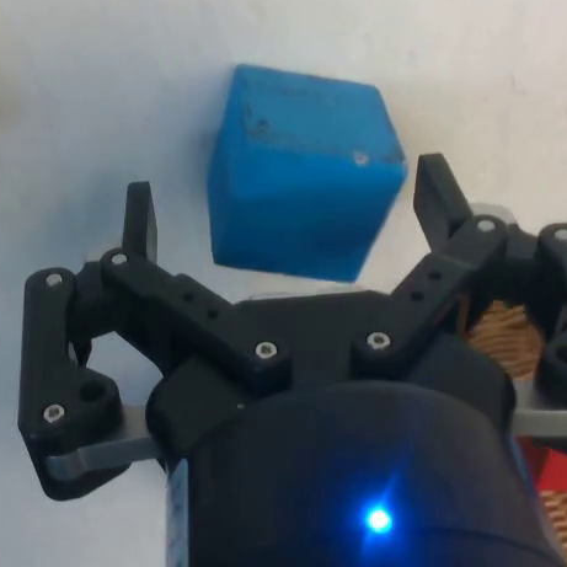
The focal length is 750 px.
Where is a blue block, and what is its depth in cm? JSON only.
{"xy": [301, 174], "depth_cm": 22.4}
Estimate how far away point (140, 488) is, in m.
0.439
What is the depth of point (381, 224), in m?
0.237
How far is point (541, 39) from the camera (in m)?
0.248
